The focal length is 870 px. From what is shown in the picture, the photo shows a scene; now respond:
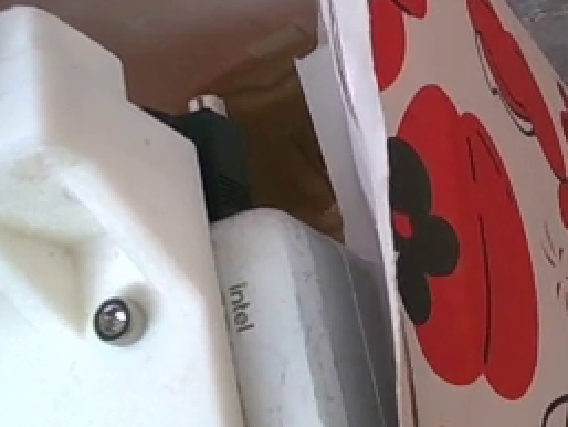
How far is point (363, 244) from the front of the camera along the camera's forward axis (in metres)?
0.120

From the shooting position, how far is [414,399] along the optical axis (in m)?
0.095

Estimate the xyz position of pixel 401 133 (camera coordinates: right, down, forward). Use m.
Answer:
(0.016, -0.011, 0.118)

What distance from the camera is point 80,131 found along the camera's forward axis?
0.091 metres

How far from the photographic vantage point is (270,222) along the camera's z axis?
0.102 meters

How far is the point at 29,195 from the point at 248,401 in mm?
32

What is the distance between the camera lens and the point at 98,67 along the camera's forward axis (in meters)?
0.097

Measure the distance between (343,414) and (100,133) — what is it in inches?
1.59

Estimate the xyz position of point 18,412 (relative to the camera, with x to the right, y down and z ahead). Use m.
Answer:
(-0.030, 0.023, 0.105)

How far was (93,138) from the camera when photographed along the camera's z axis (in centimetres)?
9.2

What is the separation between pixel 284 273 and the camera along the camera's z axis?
100 mm

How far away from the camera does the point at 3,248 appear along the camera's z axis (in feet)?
0.326

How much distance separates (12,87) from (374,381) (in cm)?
5.4

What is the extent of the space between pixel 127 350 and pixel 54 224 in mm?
16

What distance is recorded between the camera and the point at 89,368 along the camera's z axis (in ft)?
0.332

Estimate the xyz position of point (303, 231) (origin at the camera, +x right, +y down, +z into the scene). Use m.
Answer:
(0.003, 0.002, 0.106)
